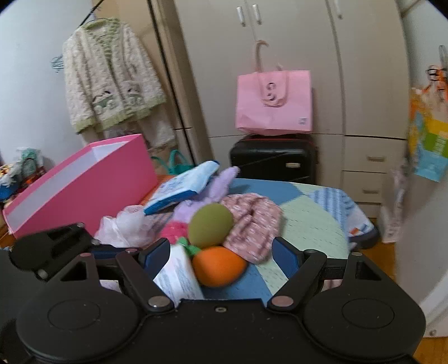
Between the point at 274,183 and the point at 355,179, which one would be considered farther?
the point at 355,179

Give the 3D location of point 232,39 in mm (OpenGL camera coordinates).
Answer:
(51, 700, -751)

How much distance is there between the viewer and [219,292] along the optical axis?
191 mm

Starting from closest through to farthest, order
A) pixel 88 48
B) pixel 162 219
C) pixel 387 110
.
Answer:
pixel 162 219
pixel 387 110
pixel 88 48

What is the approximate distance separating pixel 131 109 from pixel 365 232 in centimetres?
114.1

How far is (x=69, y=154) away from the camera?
4.188ft

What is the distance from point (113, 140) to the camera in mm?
409

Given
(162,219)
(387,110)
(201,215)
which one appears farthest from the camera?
(387,110)

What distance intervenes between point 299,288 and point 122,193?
0.334 meters

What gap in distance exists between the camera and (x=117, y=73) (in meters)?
0.889

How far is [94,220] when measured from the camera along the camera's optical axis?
0.281 m

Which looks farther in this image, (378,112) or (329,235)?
(378,112)

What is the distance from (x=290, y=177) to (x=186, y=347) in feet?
2.668

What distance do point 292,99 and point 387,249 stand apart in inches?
34.95

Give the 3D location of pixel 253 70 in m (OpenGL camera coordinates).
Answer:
(0.150, 0.552, -0.810)

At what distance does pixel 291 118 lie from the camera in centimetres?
73.3

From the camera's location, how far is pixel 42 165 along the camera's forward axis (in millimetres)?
1038

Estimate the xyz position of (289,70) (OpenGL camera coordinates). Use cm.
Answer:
(27.6, 49.5, -69.7)

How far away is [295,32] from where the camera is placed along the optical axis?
0.633 metres

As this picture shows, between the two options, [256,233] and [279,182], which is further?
[279,182]

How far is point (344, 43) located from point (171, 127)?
3.689ft

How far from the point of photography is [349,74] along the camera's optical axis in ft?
2.122

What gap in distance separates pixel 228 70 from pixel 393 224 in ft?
3.599
